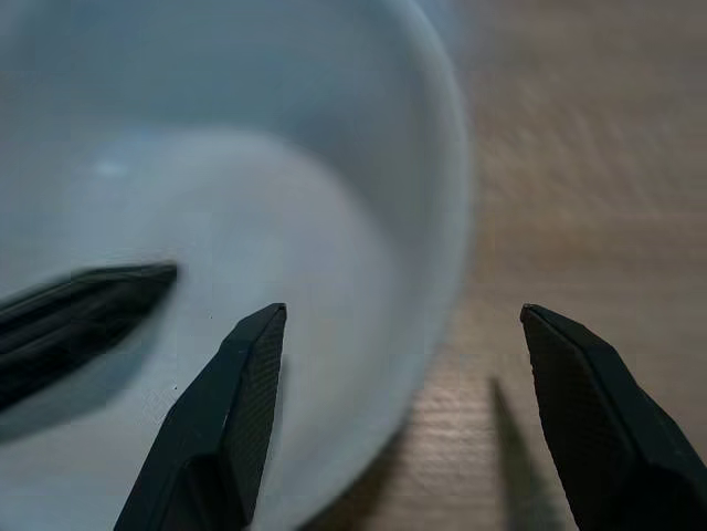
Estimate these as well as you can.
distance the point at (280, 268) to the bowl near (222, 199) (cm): 3.1
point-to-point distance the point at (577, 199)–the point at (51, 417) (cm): 15.0
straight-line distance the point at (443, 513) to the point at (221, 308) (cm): 7.4
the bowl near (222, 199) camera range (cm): 13.5
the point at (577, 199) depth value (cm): 13.4
